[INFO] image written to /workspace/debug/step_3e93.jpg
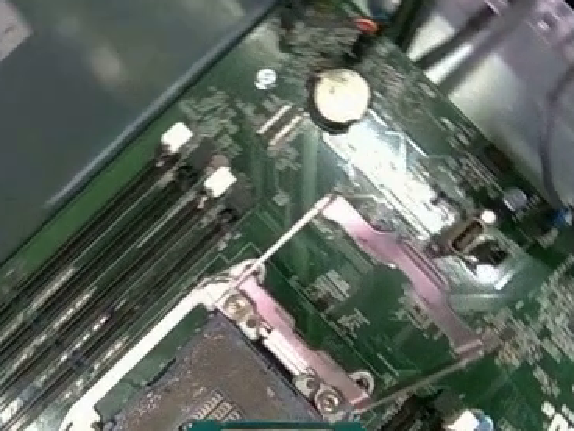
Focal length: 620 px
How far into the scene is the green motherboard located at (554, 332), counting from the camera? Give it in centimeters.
Approx. 23.1cm
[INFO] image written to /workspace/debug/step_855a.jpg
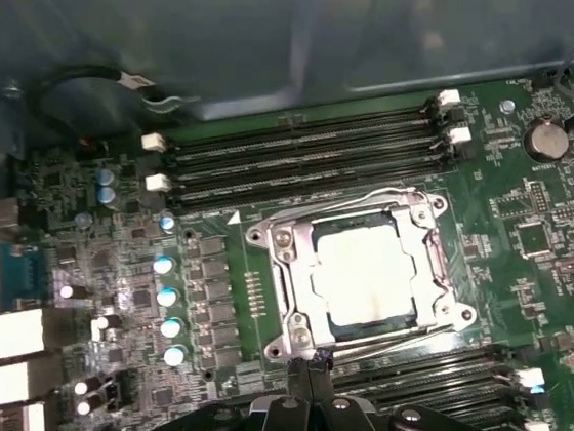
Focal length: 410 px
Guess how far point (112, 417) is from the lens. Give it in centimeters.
Approx. 18.2cm
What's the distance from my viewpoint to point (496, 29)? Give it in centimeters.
Approx. 18.0cm
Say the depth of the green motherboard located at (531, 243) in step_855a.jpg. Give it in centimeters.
Approx. 20.9cm
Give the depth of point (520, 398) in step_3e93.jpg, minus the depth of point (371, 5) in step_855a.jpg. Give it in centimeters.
7.6cm
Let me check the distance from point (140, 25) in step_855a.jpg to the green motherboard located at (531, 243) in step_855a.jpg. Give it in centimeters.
Approx. 20.6cm
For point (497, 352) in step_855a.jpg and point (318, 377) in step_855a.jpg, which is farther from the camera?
Point (497, 352) in step_855a.jpg
